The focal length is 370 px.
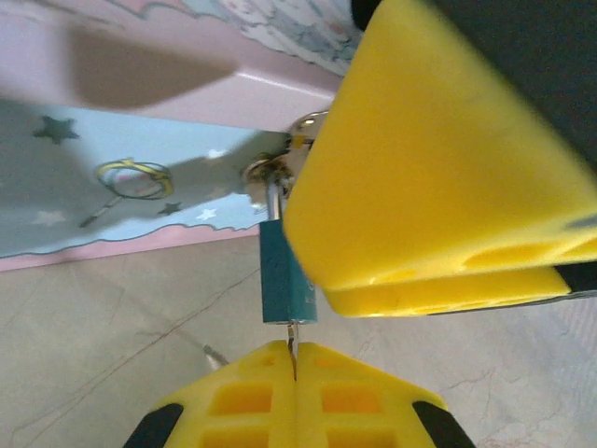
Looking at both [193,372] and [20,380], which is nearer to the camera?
[20,380]

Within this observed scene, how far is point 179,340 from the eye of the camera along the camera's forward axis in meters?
0.107

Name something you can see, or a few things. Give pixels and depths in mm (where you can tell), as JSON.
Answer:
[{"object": "teal padlock", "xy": [286, 280], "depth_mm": 86}, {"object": "tin", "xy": [111, 187]}, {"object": "thin key", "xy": [291, 336]}]

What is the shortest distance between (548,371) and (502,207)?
0.295 metres

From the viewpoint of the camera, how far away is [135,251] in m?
0.114

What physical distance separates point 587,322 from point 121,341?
47.7 cm

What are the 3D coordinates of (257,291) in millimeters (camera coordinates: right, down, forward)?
(-13, 25, 136)

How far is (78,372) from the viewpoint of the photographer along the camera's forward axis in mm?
88

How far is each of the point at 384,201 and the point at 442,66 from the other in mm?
18

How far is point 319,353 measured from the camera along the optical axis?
0.084 metres

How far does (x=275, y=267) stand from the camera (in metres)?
0.088

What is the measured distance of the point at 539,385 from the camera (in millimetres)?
238

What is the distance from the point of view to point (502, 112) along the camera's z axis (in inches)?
1.53

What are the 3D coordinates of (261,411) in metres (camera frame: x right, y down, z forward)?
(-0.006, 0.037, 0.073)

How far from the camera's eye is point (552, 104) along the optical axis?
1.46 inches

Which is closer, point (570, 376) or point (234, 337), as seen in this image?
point (234, 337)

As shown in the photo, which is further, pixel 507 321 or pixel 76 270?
pixel 507 321
